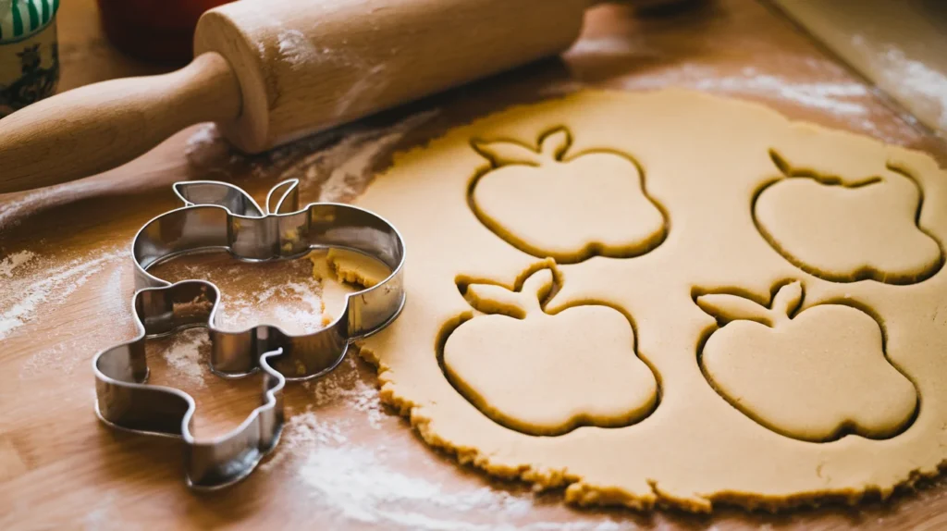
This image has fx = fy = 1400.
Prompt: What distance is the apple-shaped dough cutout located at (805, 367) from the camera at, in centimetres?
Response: 46.5 centimetres

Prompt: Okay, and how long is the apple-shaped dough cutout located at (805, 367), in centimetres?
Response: 8.0 centimetres

